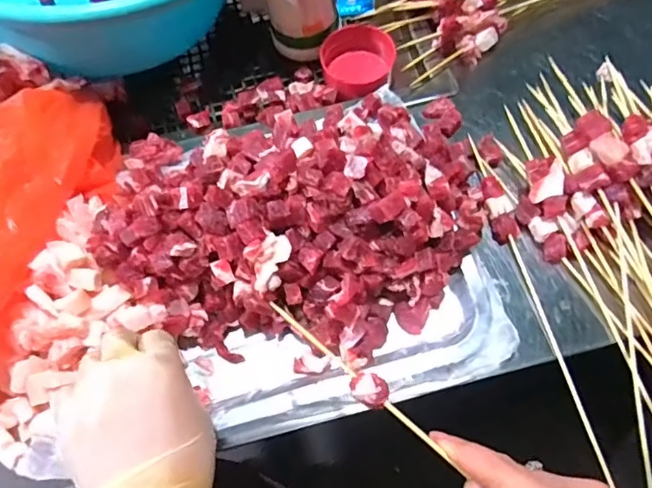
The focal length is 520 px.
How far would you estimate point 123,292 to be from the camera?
353 millimetres

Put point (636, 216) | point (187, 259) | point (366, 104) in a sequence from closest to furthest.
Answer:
point (187, 259) → point (636, 216) → point (366, 104)

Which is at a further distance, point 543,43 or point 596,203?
point 543,43

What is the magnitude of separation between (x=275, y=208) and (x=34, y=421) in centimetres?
20.8

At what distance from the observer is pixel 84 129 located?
1.290ft

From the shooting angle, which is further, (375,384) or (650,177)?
(650,177)

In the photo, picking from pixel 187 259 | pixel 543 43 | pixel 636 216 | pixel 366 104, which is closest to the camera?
pixel 187 259

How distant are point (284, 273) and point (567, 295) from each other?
204mm

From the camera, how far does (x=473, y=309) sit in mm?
359

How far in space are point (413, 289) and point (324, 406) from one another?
9.7cm

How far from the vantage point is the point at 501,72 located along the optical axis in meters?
0.454

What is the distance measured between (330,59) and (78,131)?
9.22 inches

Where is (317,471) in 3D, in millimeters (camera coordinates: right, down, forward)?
(-13, 338, 779)

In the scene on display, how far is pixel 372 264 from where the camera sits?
0.341 m

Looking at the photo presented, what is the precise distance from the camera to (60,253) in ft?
1.105

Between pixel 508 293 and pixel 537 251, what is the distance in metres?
0.040

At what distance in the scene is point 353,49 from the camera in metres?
0.490

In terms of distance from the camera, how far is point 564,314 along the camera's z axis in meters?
0.368

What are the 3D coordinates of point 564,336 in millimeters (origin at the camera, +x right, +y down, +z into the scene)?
(164, 64, 361)

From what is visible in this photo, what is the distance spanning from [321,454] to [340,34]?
22.85 inches

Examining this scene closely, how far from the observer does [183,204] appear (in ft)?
1.089

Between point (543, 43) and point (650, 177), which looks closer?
point (650, 177)

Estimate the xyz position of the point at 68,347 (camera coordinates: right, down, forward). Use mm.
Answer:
(-163, 66, 333)
